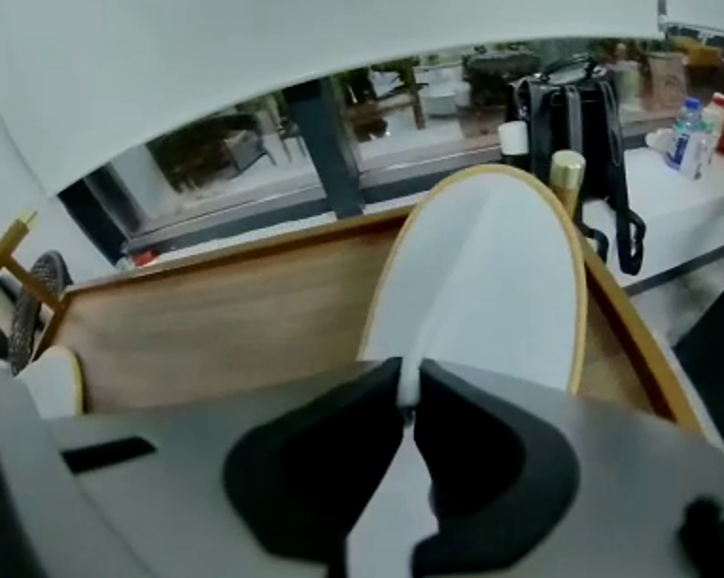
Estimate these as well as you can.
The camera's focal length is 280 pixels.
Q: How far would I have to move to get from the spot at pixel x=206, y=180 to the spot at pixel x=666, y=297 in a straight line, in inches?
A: 70.0 inches
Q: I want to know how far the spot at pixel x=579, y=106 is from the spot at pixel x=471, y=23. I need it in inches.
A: 10.1 inches
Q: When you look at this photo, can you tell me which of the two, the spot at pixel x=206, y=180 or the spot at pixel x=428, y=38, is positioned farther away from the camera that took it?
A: The spot at pixel x=206, y=180
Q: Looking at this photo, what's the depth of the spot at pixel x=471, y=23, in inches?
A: 13.3 inches
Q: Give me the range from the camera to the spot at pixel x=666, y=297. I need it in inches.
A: 25.8 inches
